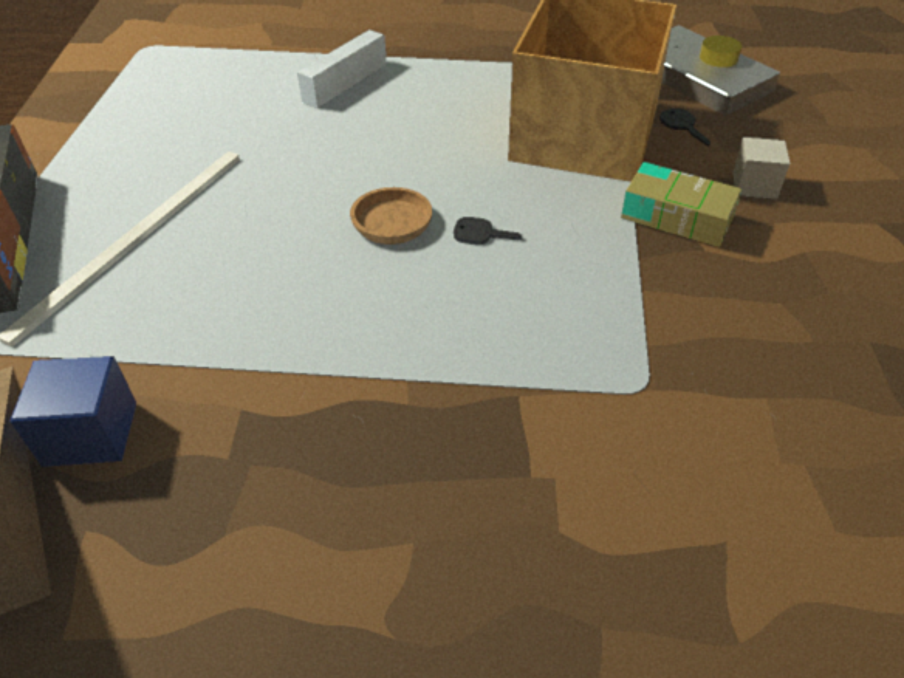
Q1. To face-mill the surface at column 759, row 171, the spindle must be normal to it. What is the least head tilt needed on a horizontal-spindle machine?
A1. 0 degrees

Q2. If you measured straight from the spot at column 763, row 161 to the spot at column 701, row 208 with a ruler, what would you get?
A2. 68mm

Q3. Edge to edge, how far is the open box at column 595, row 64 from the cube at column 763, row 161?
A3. 65mm

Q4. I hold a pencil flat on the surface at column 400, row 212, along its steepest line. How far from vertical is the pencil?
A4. 90 degrees

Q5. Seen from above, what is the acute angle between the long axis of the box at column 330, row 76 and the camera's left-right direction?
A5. 55 degrees

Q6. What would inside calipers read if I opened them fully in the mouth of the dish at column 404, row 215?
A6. 48mm

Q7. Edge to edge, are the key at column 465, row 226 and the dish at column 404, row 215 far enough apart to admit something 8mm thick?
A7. Yes

